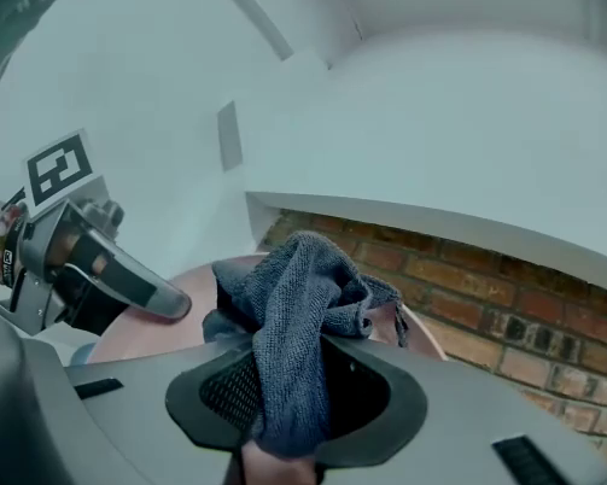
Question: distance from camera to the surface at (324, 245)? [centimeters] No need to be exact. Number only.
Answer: 11

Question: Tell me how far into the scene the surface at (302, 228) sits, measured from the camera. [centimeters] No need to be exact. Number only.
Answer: 58

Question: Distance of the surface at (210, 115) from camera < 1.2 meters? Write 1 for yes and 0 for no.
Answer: 1

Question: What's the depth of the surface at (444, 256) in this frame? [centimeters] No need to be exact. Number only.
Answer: 33

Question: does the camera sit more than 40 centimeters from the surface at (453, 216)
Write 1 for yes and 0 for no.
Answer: 0

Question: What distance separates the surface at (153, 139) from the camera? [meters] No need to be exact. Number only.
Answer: 0.45

